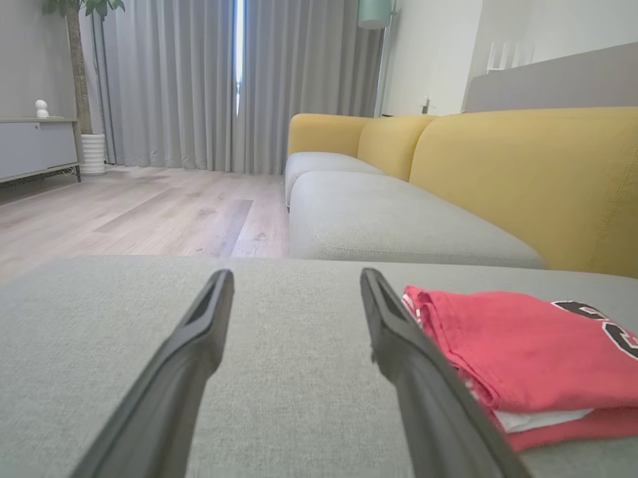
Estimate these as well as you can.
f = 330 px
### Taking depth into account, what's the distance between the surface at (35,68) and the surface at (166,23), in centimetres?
134.7 cm

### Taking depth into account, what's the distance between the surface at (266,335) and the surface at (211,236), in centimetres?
141.7 cm

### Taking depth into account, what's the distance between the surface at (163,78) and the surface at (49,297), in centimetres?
369.9 cm

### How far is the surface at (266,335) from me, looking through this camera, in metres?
0.294 m

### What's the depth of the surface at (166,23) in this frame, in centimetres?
316.6 cm

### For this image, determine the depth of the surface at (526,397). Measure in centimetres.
22.0 cm

